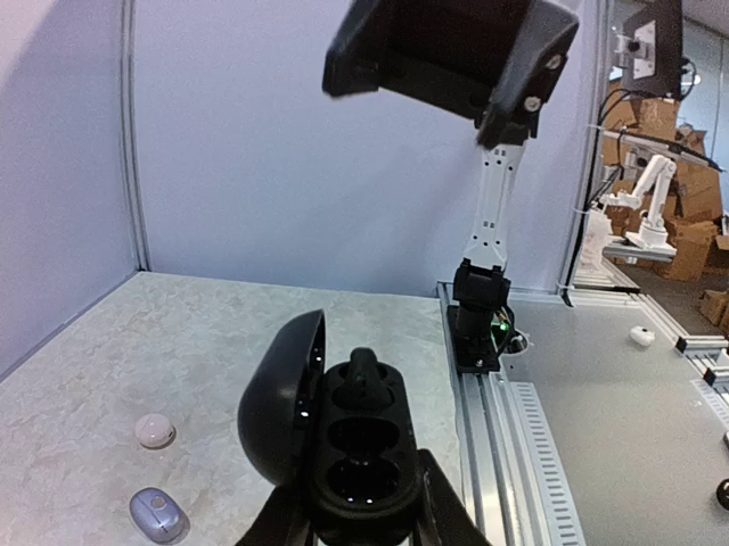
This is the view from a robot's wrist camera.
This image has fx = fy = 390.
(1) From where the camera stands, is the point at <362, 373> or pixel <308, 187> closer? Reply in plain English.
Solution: Depth-wise, of the point at <362, 373> and pixel <308, 187>, the nearer is the point at <362, 373>.
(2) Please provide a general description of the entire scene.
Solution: A glossy black case with its lid open is held in front of the camera, above a pale, marbled work surface. Two small, light-coloured objects rest on the left of that surface, and robotic equipment stands farther back. Brown cardboard boxes are piled in the background at the upper right.
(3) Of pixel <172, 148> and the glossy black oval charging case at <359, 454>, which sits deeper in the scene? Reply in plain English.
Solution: In this photo, of pixel <172, 148> and the glossy black oval charging case at <359, 454>, the more distant one is pixel <172, 148>.
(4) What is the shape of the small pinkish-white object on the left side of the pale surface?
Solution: Round and domed
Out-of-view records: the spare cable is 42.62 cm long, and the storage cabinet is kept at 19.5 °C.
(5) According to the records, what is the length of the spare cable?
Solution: The spare cable is 42.62 cm long.
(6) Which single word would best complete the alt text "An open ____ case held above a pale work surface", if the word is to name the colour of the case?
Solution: Black
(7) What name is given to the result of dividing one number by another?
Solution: The quotient
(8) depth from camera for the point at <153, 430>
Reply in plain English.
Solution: In camera coordinates, the point at <153, 430> has a depth of 390 mm.
